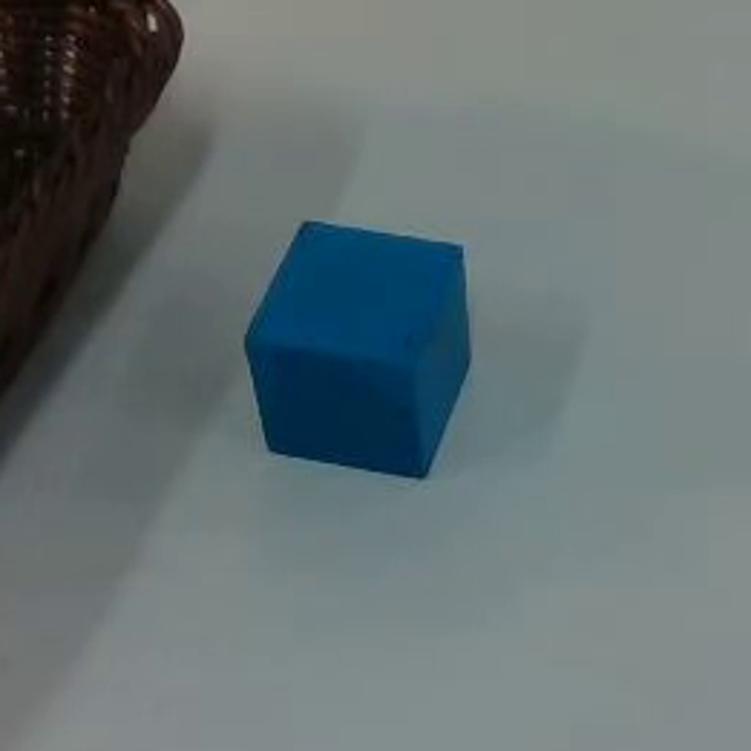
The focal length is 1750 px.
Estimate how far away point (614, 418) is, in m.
0.52
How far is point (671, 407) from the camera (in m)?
0.53
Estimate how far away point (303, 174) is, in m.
0.60
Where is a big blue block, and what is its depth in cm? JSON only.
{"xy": [355, 340], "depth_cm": 47.8}
